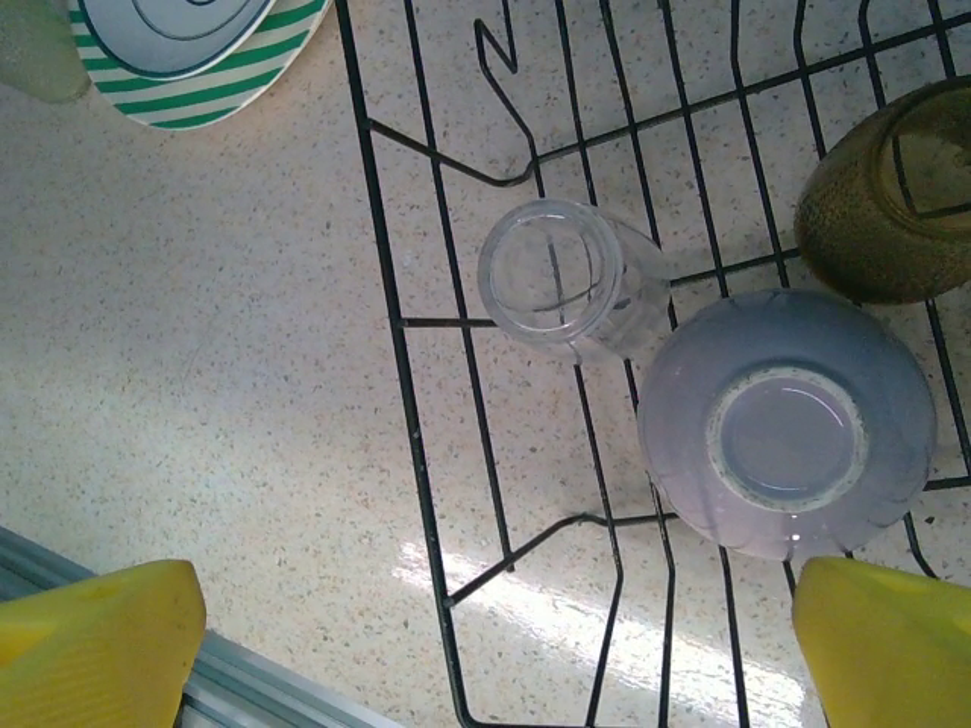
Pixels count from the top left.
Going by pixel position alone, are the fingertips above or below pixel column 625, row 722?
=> above
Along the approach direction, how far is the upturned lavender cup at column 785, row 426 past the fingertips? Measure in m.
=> roughly 0.106 metres
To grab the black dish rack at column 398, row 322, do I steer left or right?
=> left
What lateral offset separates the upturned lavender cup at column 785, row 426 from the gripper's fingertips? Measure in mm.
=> 100 millimetres to the right
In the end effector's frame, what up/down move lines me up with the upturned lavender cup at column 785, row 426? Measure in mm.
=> 35 millimetres down
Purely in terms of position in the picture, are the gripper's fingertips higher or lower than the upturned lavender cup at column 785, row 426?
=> lower
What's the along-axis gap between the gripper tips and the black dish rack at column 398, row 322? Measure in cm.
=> roughly 14.9 centimetres
